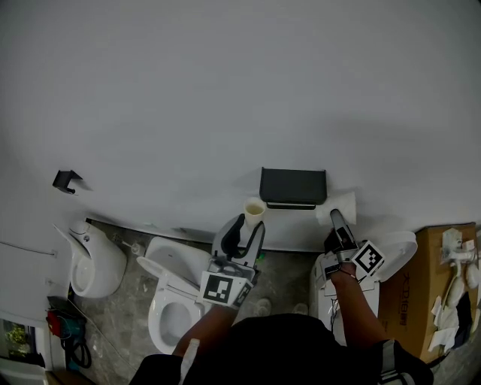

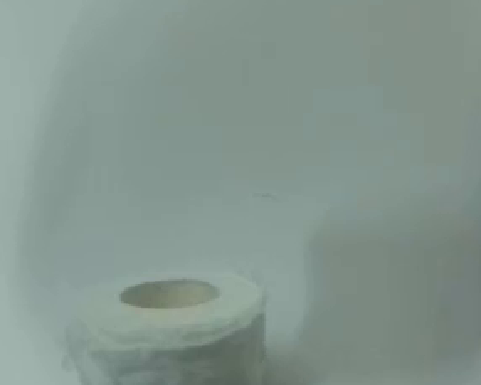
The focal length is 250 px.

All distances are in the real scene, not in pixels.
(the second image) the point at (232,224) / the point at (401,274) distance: 0.130 metres
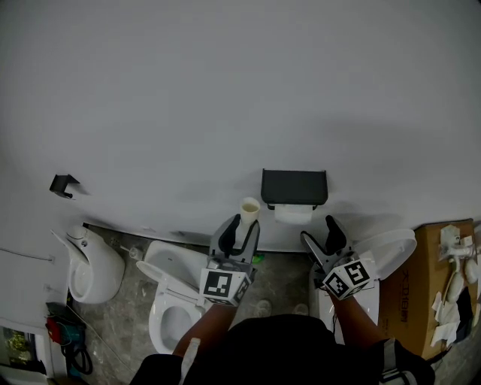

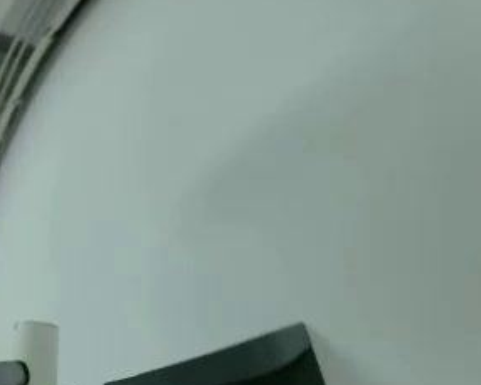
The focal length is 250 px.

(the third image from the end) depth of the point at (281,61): 0.211 metres
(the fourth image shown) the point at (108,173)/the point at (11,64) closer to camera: the point at (108,173)
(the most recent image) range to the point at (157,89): 0.447 metres
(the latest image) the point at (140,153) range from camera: 0.408 metres
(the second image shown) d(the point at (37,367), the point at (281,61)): 0.420 metres
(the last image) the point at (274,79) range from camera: 0.330 metres
